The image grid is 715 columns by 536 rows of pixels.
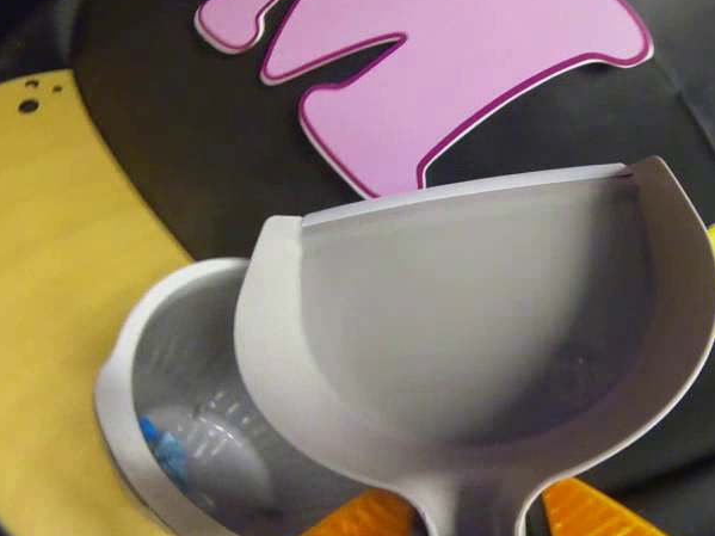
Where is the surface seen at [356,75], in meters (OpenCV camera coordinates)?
(-0.015, -0.201, 0.317)

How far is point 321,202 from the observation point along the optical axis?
40.1cm

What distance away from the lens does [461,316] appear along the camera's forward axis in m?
0.160

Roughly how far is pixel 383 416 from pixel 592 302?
107 millimetres

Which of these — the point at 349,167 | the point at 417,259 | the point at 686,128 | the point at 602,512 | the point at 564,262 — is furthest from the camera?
the point at 349,167

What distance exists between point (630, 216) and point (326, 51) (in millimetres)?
317

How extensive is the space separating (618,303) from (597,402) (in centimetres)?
4.9

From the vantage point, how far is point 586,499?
0.266 feet

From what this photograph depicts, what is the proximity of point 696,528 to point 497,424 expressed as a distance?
673 mm

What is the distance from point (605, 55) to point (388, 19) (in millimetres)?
191

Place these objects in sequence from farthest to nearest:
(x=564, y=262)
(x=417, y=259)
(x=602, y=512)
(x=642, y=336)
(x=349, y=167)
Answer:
(x=349, y=167) > (x=417, y=259) > (x=564, y=262) > (x=642, y=336) > (x=602, y=512)

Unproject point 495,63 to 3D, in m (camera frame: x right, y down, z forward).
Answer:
(0.099, -0.199, 0.265)

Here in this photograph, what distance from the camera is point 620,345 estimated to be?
12.4 centimetres

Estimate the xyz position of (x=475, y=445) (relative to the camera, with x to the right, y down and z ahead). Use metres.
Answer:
(0.044, 0.083, 0.135)

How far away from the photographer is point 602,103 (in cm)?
24.5

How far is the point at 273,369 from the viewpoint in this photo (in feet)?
0.541

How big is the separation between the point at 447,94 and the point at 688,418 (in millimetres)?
561

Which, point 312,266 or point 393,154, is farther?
point 393,154

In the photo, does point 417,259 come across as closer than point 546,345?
No

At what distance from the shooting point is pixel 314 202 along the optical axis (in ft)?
1.330

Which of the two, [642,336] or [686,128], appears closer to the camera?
[642,336]

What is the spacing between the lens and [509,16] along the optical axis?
0.780 ft

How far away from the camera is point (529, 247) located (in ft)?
0.511
